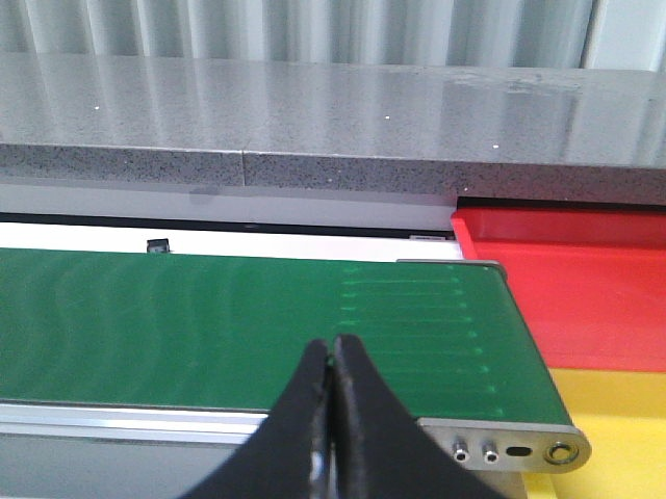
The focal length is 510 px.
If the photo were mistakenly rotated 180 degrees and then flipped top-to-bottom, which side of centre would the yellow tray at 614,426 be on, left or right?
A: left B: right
A
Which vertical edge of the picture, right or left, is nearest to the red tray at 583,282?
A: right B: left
A
